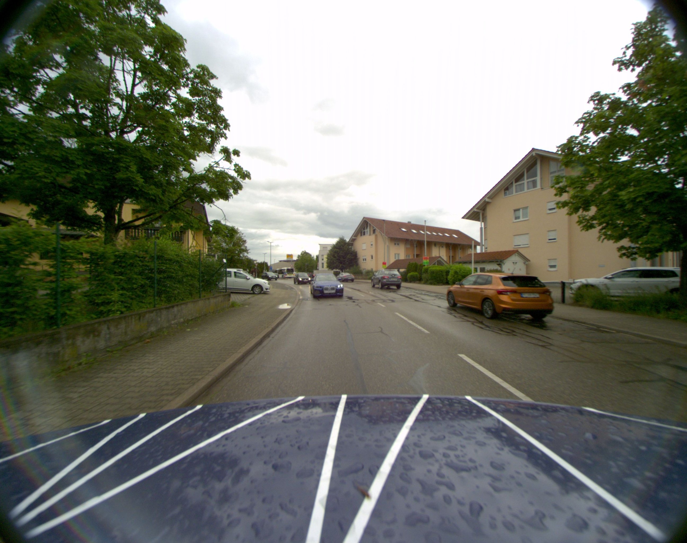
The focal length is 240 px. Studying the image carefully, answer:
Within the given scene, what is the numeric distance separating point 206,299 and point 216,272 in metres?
1.90

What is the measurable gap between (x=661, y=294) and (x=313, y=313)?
13985 mm

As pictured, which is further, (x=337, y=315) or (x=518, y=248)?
(x=518, y=248)

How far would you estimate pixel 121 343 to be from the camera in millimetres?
4622

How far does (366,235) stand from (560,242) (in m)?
33.7

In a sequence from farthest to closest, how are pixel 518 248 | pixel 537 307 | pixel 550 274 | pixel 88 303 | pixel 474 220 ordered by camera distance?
pixel 474 220 → pixel 518 248 → pixel 550 274 → pixel 537 307 → pixel 88 303

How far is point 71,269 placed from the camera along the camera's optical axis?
15.0 feet

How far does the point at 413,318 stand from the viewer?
8.36 metres

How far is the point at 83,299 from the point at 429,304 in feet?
38.2

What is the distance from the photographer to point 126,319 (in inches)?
202

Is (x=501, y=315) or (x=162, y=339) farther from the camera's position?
(x=501, y=315)

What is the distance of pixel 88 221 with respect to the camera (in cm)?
927

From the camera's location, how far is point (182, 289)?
732 cm

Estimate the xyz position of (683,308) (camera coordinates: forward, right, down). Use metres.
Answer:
(7.18, 10.10, 1.03)

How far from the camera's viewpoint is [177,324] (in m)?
6.36

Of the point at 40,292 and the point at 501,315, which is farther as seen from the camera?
the point at 501,315

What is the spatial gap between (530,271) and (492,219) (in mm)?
7055

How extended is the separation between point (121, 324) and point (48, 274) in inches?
52.3

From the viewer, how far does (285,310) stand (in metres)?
10.5

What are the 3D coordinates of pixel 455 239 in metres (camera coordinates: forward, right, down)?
(56.63, 25.97, -8.24)

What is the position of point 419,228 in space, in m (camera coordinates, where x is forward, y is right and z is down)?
(55.43, 17.05, -10.51)

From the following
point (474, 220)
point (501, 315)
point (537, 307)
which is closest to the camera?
point (537, 307)

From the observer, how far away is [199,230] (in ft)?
36.4
